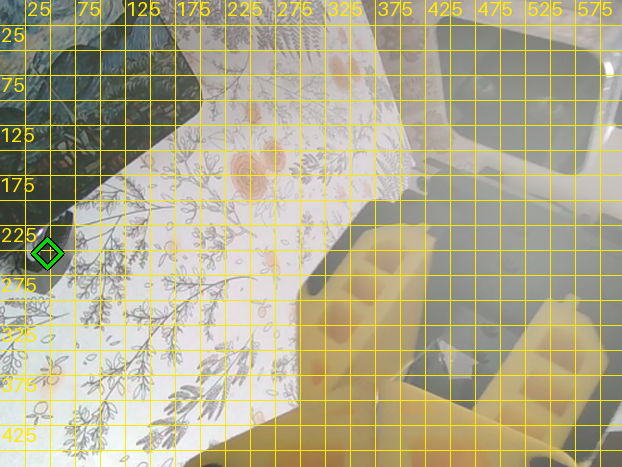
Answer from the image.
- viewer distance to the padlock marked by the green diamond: 20.6cm.
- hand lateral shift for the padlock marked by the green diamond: Left: 13.8cm.
